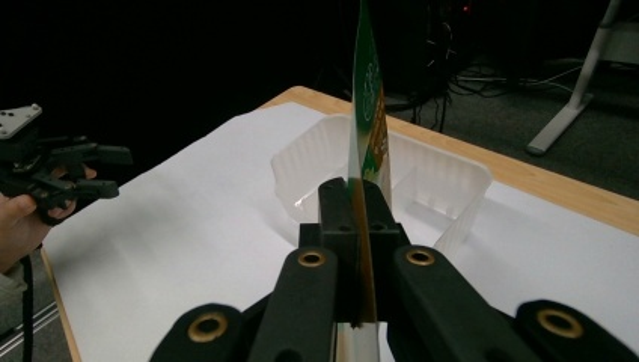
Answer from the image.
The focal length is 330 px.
Relative to the camera, the surface at (499, 92) sits at a depth of 68.1 in.
Relative to the camera, the surface at (305, 273) sits at a depth of 2.6 in.
Relative to the camera, the surface at (576, 145) sits at a depth of 52.7 in.
Relative to the camera, the surface at (540, 165) sits at a depth of 51.3 in.
